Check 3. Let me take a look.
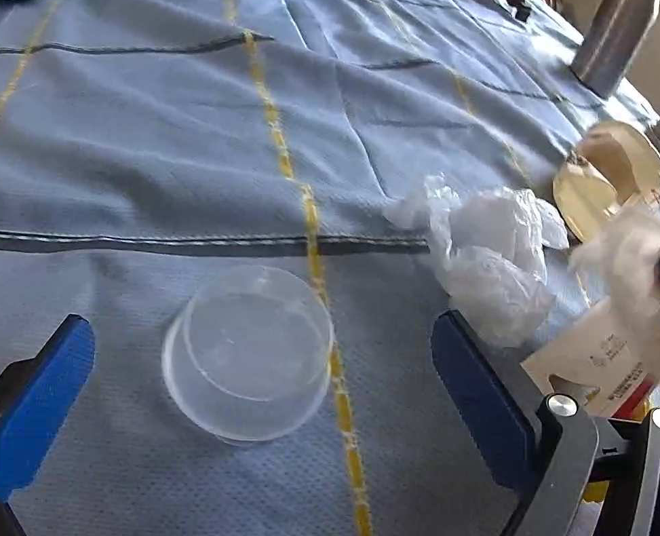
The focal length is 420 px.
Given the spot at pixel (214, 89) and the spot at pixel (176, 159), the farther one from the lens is the spot at pixel (214, 89).
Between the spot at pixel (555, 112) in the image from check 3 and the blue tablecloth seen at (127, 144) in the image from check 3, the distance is 0.35 m.
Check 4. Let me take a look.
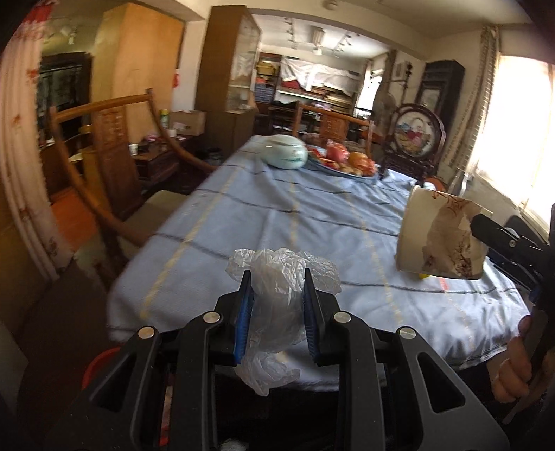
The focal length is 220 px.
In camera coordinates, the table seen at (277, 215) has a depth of 0.42 m.
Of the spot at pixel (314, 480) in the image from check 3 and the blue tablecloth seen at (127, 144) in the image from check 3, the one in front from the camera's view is the spot at pixel (314, 480) in the image from check 3.
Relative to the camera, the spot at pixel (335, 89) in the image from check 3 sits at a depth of 0.24 m.
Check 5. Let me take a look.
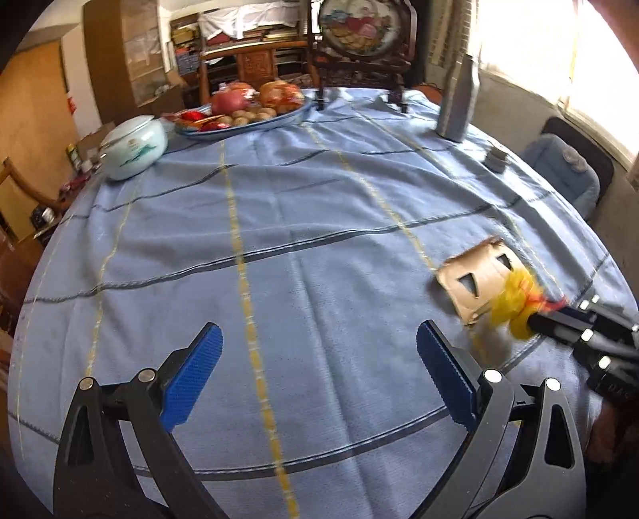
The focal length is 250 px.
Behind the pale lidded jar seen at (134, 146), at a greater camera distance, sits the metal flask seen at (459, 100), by 0.06 m.
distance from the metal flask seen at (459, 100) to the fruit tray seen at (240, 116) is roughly 0.42 m
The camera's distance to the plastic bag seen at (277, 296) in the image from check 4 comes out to 0.10 m.
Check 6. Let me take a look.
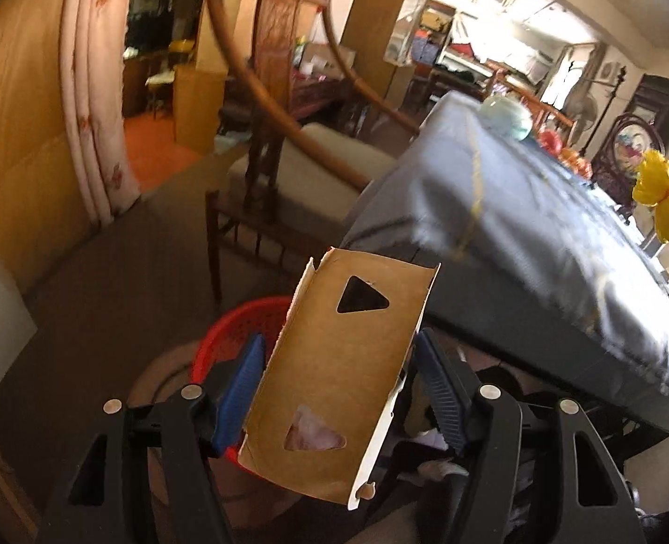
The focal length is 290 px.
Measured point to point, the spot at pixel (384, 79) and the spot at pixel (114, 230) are 2.29 m apart.
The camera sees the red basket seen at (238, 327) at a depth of 0.30 m.
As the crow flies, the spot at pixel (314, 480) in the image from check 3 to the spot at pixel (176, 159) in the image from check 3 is 0.14 m.
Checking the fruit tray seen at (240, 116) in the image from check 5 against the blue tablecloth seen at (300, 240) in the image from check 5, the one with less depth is the blue tablecloth.
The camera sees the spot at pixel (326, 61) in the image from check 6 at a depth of 1.88 m.
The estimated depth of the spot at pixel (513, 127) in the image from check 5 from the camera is 0.83 m.
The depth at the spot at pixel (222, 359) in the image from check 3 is 0.14 m.
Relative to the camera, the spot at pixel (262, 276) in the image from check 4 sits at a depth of 0.11 m.
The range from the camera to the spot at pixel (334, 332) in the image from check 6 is 0.12 m.
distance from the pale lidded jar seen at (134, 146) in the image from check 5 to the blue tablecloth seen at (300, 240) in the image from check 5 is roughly 0.33 m
